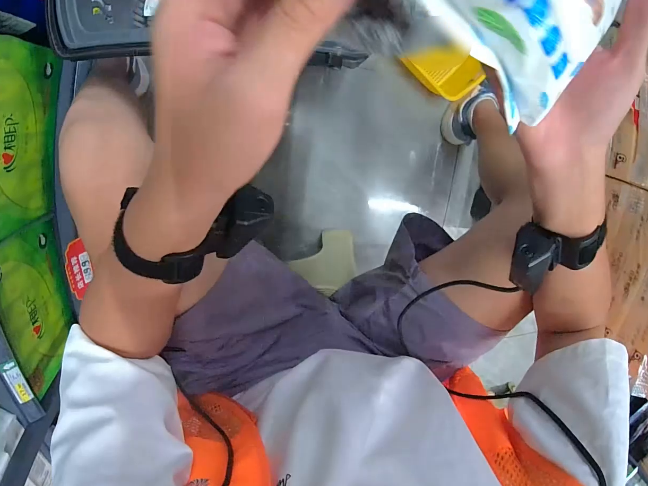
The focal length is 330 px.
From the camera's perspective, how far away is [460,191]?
2.706 feet

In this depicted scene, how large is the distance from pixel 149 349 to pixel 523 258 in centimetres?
32.9

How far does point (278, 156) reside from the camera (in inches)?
28.39

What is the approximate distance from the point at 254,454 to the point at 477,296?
295 mm

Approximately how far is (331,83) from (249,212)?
560 mm

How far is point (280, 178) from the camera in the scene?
2.430 ft

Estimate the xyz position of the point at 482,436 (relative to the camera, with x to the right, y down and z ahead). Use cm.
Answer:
(15.4, 19.3, 25.3)

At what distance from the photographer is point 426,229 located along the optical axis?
59.4 cm

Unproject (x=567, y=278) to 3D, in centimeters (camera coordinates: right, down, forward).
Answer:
(23.0, 3.8, 24.5)

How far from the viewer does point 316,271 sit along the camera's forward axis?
630 millimetres

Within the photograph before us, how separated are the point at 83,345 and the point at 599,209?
45.2cm

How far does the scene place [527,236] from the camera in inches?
8.47

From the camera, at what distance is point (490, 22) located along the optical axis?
8.7 centimetres

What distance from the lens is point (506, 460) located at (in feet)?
0.671

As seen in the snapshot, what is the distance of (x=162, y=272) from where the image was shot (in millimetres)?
193

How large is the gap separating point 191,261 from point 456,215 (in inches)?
31.42

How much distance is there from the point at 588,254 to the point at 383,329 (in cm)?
30.5

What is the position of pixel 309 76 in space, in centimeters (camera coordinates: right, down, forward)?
(-3.4, -36.8, 65.6)
